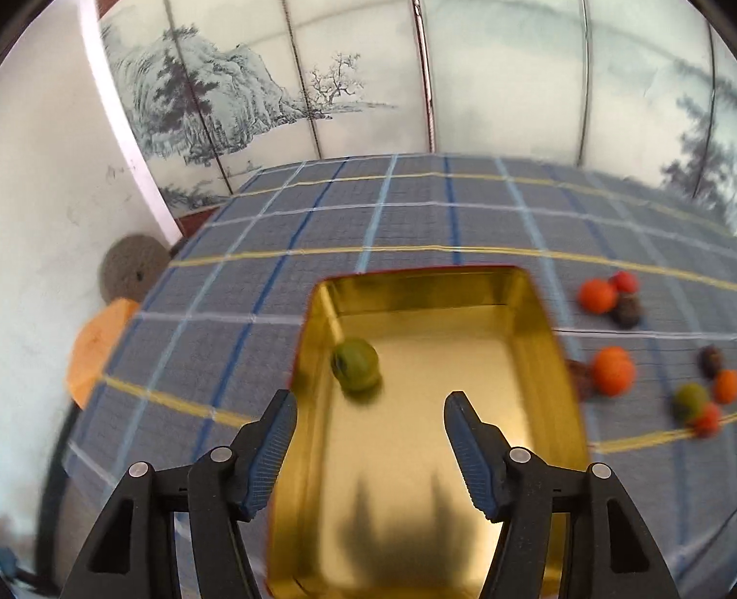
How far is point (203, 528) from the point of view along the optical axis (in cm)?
4.3

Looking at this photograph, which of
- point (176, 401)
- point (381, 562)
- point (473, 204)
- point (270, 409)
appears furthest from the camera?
point (473, 204)

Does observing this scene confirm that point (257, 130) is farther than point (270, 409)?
Yes

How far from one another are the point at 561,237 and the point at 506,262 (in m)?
0.106

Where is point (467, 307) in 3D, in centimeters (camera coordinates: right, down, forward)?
(8.9, 0.6, 25.9)

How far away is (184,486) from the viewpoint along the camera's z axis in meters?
0.059

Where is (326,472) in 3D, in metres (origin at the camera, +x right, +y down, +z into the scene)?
(-0.029, 0.118, 0.179)

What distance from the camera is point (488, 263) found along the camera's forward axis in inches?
11.87

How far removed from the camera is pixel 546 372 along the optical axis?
18.1cm

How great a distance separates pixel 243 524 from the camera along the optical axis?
153 mm

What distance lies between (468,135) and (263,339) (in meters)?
0.839

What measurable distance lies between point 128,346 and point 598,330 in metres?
0.546

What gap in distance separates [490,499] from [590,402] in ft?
0.610

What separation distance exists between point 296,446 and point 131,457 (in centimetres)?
19.8

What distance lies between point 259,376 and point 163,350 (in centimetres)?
14.9

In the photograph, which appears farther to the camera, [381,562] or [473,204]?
[473,204]

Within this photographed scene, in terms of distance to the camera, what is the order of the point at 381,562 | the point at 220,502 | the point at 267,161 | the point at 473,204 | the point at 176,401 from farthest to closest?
the point at 267,161 > the point at 473,204 > the point at 176,401 > the point at 381,562 > the point at 220,502

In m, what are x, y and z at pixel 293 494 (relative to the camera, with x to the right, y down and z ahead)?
(-0.047, 0.119, 0.151)

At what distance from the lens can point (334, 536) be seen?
14.6 cm

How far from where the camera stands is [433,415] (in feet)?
0.651

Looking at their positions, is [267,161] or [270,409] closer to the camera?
[270,409]

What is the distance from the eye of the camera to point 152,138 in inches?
41.10

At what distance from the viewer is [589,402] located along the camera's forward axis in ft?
0.581
